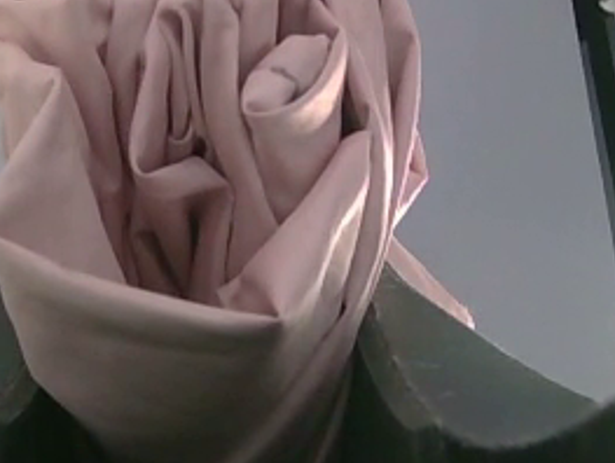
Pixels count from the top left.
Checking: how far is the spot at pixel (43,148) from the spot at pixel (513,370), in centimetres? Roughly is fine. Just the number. 5
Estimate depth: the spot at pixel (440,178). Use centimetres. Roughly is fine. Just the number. 94
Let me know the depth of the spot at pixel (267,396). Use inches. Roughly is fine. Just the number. 3
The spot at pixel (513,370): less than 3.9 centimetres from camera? no
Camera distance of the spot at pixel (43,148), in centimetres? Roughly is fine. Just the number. 8
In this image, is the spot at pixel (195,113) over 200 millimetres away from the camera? no
